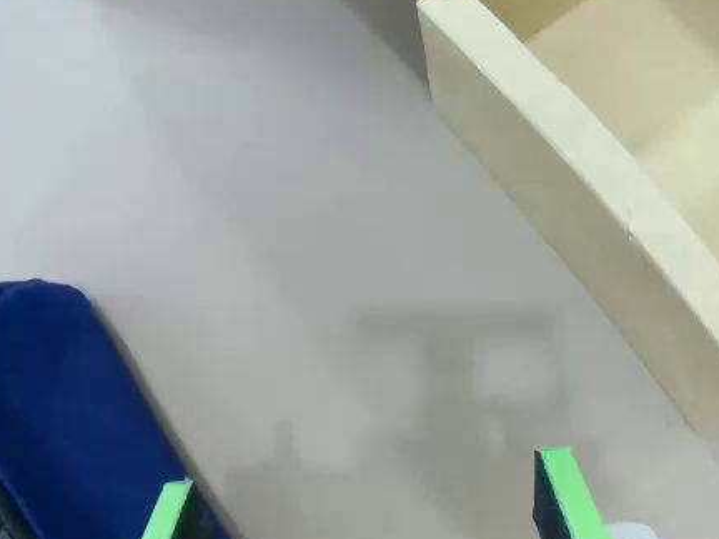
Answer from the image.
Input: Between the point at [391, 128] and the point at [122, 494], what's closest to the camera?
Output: The point at [122, 494]
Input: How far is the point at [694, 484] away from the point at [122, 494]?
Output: 23.9cm
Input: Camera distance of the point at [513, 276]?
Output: 25.0cm
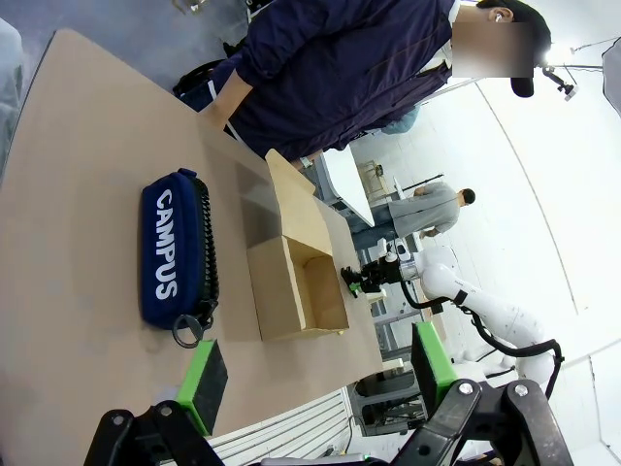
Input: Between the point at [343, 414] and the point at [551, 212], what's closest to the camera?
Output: The point at [343, 414]
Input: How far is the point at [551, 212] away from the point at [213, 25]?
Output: 431.0cm
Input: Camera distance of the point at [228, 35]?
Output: 293.9cm
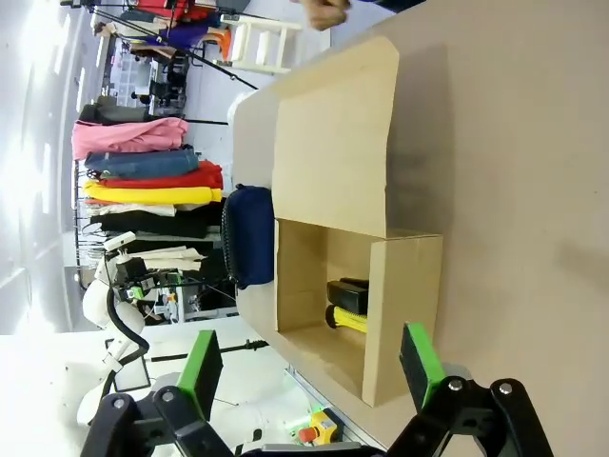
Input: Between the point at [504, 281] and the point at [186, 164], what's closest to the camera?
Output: The point at [504, 281]
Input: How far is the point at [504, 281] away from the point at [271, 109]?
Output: 57.6cm
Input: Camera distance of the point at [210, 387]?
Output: 11.9cm
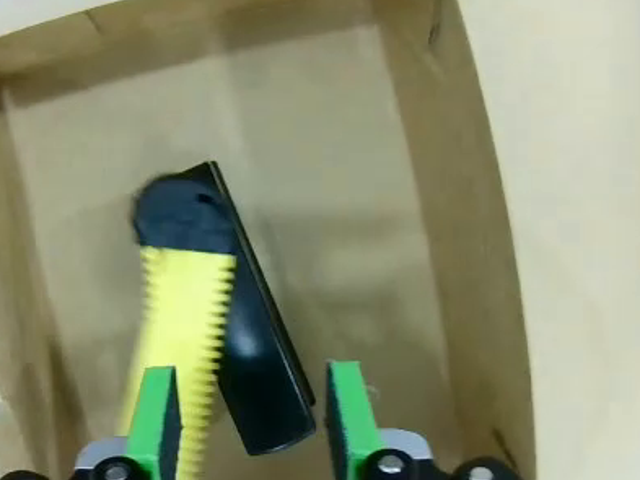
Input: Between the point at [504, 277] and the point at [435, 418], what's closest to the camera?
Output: The point at [504, 277]
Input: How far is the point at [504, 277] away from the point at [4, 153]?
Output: 20.9cm
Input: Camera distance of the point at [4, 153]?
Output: 22.9cm
